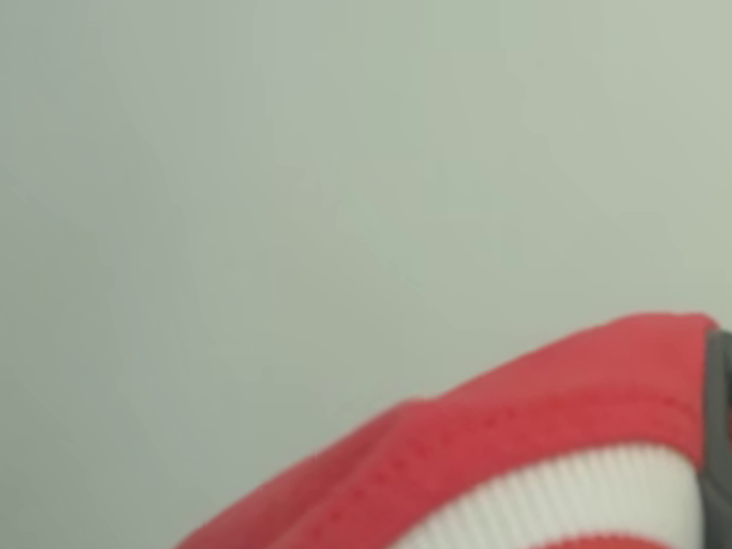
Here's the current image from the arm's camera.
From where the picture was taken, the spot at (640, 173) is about 618mm away.
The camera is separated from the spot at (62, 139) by 809mm.
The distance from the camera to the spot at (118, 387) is 858mm.
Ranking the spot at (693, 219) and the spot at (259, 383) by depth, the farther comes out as the spot at (259, 383).
